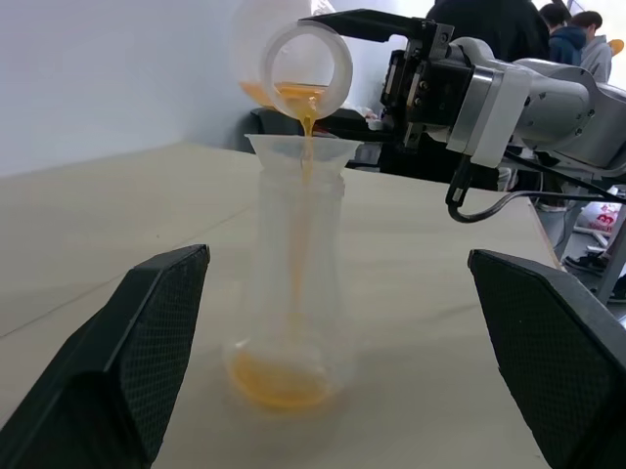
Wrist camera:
Report the depth value at pixel (x=392, y=130). Tell me briefly. Around 250 mm.
Tell me how much more distant pixel (x=206, y=148) is than pixel (x=117, y=299). Tell me briefly. Around 783 mm, I think.
Not the pixel distance, the real one: how far is pixel (x=117, y=299) from pixel (x=393, y=28)? Tell me briefly. Estimated: 210 mm.
What is the distance between the camera and pixel (x=239, y=393)? Answer in a sentence. The depth is 228 mm.
Tell me the distance between the camera and pixel (x=393, y=28). Answer in a sentence. Its depth is about 214 mm.
distance from camera to pixel (x=527, y=131)? Tell me briefly. Approximately 239 mm.
Camera distance of pixel (x=412, y=131)? Answer in a sentence. I'd say 228 mm.
How far apart, point to point, are pixel (x=206, y=148) and pixel (x=392, y=130)? Tell me briefly. Estimated: 676 mm.
